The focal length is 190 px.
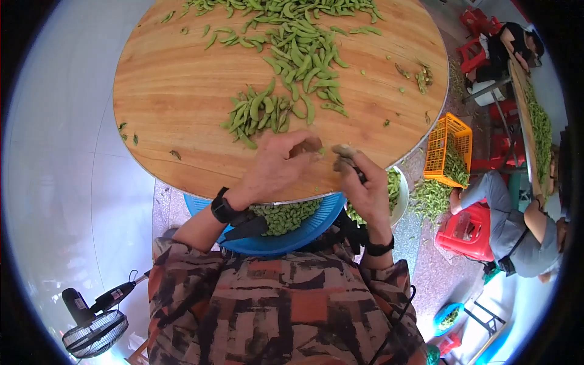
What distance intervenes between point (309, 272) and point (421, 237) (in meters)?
1.234

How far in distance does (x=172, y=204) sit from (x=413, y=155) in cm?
172.0

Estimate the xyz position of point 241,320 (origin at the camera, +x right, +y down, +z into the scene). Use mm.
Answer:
(-62, 189, 182)

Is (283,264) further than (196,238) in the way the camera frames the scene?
Yes

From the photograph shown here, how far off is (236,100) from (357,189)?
281mm

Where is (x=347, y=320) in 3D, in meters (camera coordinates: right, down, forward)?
(0.079, 0.195, 0.184)

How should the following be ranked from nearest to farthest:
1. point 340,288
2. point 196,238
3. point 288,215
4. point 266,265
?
point 340,288, point 196,238, point 266,265, point 288,215

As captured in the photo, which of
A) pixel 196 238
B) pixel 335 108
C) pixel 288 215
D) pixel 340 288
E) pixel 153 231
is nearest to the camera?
pixel 340 288

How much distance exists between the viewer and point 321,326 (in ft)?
0.580

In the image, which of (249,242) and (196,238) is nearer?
(196,238)

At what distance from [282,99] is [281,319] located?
357mm

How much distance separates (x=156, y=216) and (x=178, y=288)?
1285mm

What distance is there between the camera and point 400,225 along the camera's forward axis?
1045 mm

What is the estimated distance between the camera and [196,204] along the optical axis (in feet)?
1.320

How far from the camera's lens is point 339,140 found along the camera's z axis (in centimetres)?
34.1

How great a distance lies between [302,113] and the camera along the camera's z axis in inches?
13.19

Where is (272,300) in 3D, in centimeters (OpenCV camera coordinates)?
(-2.3, 17.8, 22.0)

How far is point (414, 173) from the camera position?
1071mm

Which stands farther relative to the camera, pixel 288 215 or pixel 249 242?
pixel 288 215

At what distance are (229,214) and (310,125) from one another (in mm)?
210

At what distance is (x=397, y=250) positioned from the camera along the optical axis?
1051 millimetres

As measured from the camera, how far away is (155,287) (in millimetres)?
203

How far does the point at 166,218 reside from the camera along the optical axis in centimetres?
114.0
